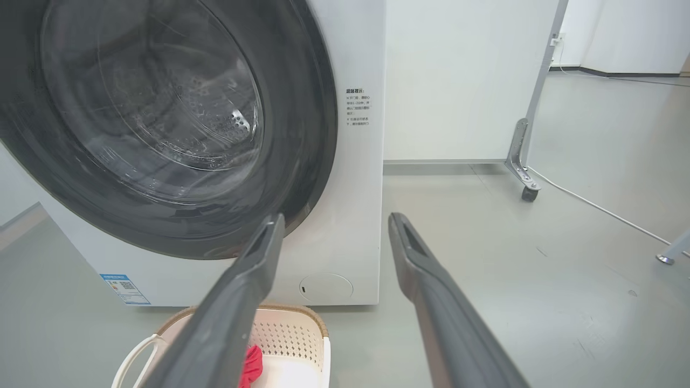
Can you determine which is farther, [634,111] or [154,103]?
[634,111]

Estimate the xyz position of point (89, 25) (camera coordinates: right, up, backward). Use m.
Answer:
(-0.316, 0.236, -0.312)

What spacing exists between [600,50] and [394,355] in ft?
12.91

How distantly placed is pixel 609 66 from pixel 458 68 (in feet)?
10.58

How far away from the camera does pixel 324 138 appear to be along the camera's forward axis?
0.35 m

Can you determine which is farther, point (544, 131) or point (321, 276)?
point (544, 131)

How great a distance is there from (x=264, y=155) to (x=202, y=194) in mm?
136

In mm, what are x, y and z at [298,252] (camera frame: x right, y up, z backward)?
(-87, -68, -493)

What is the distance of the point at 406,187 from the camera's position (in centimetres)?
104.3

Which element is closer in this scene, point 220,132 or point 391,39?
point 220,132

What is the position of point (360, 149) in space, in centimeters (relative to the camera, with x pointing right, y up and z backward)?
(2.0, 9.3, -37.5)

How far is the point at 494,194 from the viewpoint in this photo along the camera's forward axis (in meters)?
0.97

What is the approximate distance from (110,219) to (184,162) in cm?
15.2

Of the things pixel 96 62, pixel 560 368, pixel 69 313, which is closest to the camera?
pixel 96 62

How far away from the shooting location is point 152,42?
336 mm

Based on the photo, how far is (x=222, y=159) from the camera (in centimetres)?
42.2

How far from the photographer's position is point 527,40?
777 mm

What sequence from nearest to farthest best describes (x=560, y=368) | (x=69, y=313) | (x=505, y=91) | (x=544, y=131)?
(x=560, y=368) < (x=69, y=313) < (x=505, y=91) < (x=544, y=131)

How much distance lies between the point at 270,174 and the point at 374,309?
401 millimetres

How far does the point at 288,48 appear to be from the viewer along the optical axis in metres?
0.29

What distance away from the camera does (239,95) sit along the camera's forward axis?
36.7cm

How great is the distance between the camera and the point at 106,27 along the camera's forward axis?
1.048 feet

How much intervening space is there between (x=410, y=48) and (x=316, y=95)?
2.117 ft
